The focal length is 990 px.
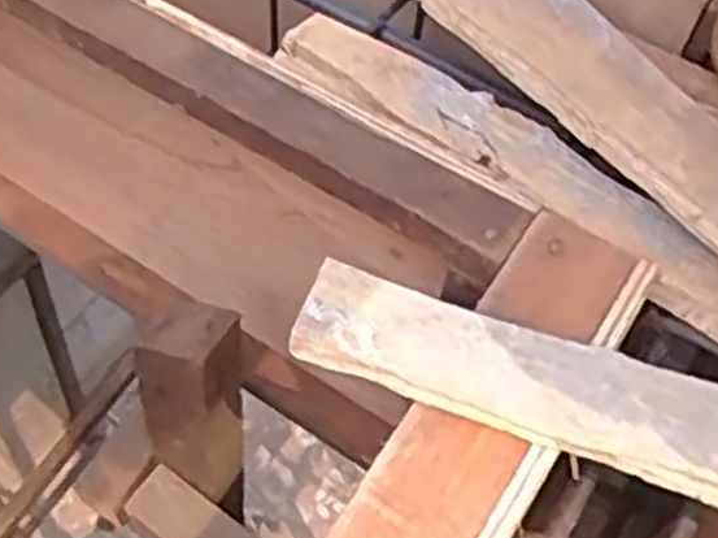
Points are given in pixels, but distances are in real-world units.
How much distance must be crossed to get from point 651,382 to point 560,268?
0.265 feet

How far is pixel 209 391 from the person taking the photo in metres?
0.702

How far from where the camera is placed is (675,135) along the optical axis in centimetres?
58.2

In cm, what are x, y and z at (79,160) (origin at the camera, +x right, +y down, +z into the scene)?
(-24.9, -9.7, 85.9)

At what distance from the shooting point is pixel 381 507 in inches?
18.68

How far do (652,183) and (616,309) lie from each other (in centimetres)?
8.8

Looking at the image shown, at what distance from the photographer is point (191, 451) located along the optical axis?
811mm

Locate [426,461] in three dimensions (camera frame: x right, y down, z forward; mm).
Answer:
(31, 92, 487)

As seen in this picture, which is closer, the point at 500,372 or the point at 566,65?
the point at 500,372

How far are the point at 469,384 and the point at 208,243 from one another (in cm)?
37.5

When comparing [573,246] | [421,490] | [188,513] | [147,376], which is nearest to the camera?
[421,490]

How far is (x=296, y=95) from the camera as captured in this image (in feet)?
1.948

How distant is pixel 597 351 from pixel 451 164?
5.68 inches

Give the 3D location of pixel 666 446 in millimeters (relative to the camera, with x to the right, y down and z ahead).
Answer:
(142, 82, 481)

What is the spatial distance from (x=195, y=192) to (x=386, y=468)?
14.32 inches

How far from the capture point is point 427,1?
0.658 meters

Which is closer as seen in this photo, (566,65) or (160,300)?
(566,65)

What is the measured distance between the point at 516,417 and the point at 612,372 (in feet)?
0.177

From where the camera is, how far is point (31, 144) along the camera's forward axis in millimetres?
877

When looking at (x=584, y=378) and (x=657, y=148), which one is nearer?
(x=584, y=378)

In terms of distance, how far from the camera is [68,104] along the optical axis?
78.9 centimetres

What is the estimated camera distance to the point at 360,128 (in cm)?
58.3

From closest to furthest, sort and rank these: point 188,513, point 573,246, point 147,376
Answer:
1. point 573,246
2. point 147,376
3. point 188,513
